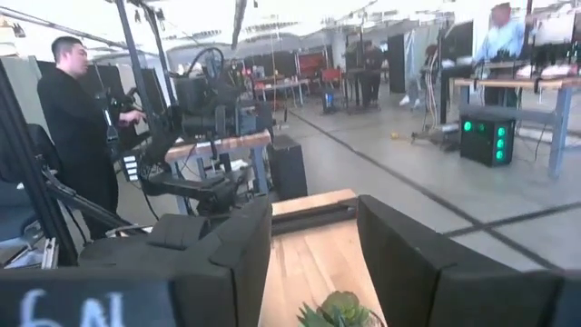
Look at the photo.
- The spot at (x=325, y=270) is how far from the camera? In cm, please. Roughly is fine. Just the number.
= 60
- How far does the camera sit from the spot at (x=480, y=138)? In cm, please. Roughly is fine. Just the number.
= 323
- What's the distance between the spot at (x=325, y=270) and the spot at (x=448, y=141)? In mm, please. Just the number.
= 3983
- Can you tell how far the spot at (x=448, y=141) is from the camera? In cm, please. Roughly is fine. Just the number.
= 397
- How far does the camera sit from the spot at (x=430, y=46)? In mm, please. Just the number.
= 4408
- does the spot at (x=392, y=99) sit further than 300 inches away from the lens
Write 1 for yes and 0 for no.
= 0
